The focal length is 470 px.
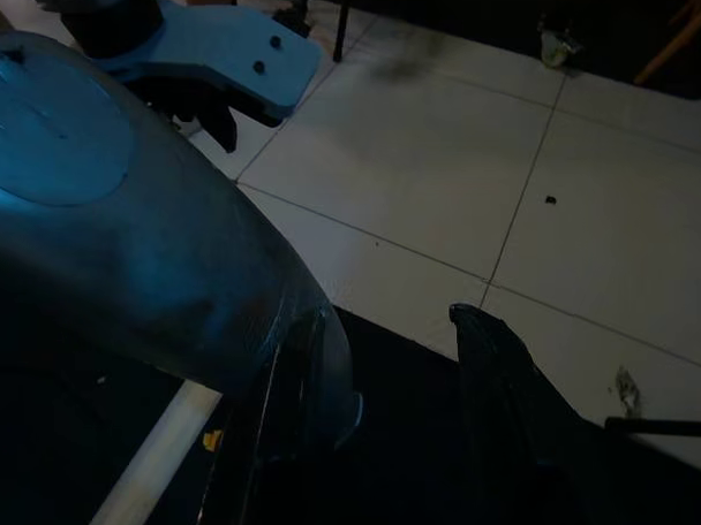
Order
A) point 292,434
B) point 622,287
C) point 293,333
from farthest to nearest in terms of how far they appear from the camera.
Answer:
point 622,287 → point 293,333 → point 292,434

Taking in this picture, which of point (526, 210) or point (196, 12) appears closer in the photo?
point (196, 12)

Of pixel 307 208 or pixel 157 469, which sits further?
pixel 307 208

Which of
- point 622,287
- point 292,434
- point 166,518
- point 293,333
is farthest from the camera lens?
point 622,287

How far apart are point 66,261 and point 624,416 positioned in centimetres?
89.3

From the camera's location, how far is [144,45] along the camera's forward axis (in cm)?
22.2

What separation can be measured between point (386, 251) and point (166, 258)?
795 millimetres

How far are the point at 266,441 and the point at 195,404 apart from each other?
760mm

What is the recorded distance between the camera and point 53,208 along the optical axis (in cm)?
14.1

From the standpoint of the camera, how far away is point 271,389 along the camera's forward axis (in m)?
0.08

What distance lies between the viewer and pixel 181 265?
17.2cm

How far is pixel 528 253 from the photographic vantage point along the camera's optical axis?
0.95 metres

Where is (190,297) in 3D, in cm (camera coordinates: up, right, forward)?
(-1.3, -6.2, 17.9)

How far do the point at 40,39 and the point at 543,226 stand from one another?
0.98m

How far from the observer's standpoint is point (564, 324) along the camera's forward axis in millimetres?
876

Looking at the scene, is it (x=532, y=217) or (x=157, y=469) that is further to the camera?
(x=532, y=217)

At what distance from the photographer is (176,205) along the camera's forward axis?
17.0 centimetres

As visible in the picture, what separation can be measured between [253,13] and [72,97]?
0.12 metres

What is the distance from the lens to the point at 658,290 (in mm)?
913

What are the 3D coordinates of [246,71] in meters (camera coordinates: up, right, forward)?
(0.094, -0.052, 0.227)

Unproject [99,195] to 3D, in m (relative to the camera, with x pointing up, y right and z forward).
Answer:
(0.022, -0.081, 0.149)

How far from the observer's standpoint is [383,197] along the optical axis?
1.02 m

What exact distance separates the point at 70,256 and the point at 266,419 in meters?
0.11
